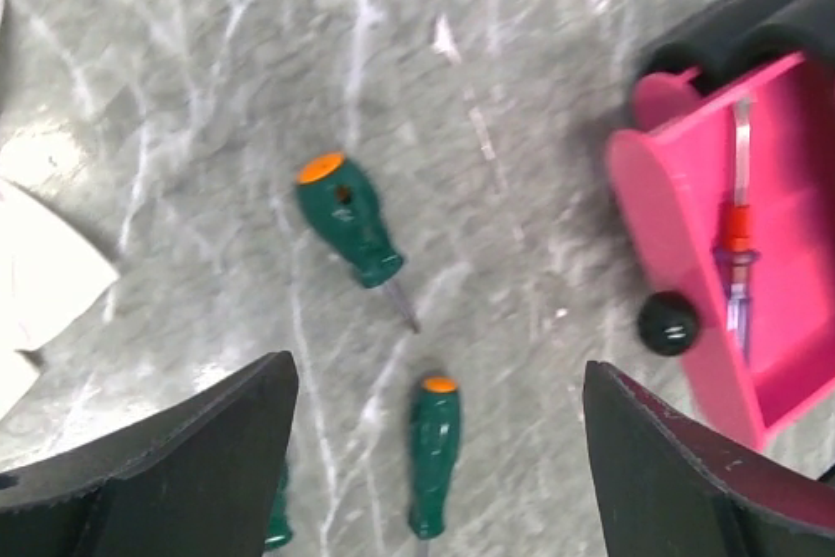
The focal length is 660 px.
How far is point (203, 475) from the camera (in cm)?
9.8
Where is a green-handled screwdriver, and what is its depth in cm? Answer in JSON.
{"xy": [336, 192], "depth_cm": 27.5}
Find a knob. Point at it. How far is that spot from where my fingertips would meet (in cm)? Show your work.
Where the fingertips would meet: at (439, 374), depth: about 14.9 cm
Knob: at (666, 324), depth: about 29.4 cm
Forward = object depth - fingertip depth = 29.4 - 14.9 = 14.5 cm
Right of the fingertips: about 9.6 cm
Down from the fingertips: about -0.5 cm
Straight-line distance = sqrt(forward^2 + right^2 + down^2) = sqrt(14.5^2 + 9.6^2 + (-0.5)^2) = 17.4 cm
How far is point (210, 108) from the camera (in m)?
0.275
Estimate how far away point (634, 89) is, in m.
0.352
